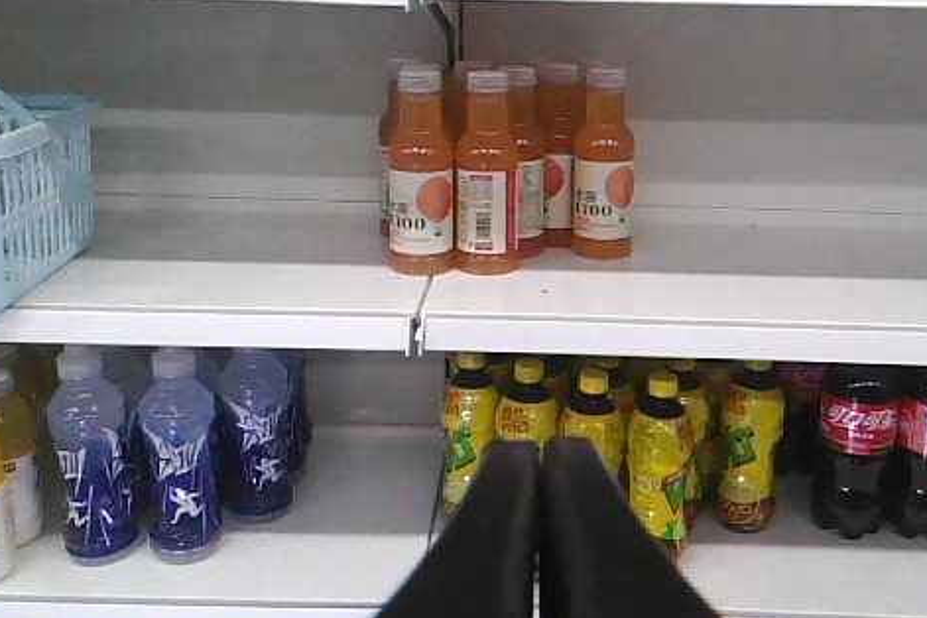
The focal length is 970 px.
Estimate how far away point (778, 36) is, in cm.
111.7
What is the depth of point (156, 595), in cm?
95.1
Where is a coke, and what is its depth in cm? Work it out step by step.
Location: (857, 435)
Opposite edges: (818, 448), (888, 454)
Apparent size = sqrt((888 - 818)^2 + (454 - 448)^2) = 70 px
Physical size ≈ 7.1 cm
Distance from the camera = focal length * physical size / apparent size = 970 * 7.1 / 70 = 98.4 cm
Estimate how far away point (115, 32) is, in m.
1.125
